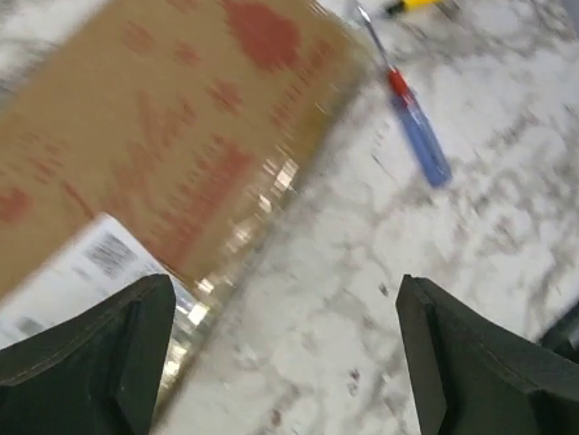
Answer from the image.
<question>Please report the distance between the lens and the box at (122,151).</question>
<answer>about 253 mm</answer>
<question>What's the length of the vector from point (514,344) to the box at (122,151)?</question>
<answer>about 210 mm</answer>
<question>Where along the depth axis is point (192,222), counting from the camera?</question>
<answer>about 262 mm</answer>
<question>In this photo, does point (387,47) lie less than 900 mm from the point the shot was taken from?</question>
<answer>yes</answer>
